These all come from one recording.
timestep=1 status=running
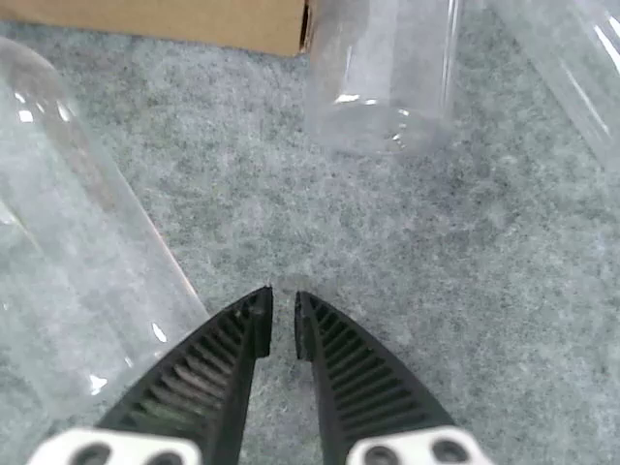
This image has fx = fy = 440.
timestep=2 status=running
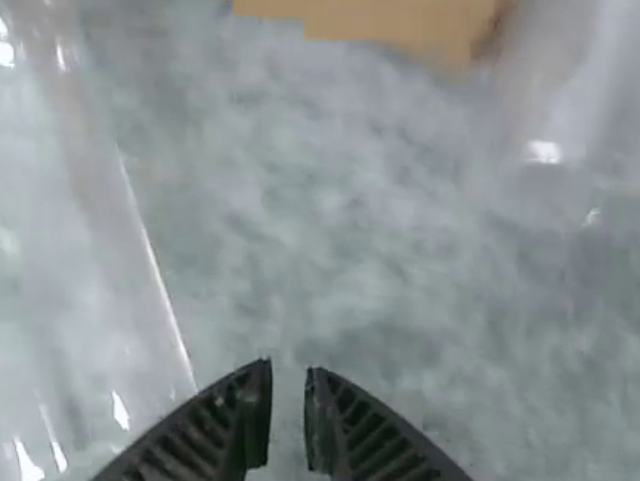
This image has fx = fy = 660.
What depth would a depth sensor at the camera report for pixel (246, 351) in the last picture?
13.8 cm.
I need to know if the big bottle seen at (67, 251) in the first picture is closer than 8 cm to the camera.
No.
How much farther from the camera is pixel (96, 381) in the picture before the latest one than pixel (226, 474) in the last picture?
3.0 cm.
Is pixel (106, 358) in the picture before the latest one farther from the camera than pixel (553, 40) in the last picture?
No.
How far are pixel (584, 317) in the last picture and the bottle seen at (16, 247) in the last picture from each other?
12.1 cm.
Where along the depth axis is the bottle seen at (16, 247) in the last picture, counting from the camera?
14.0 cm.
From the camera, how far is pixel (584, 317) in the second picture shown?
14.3 cm.
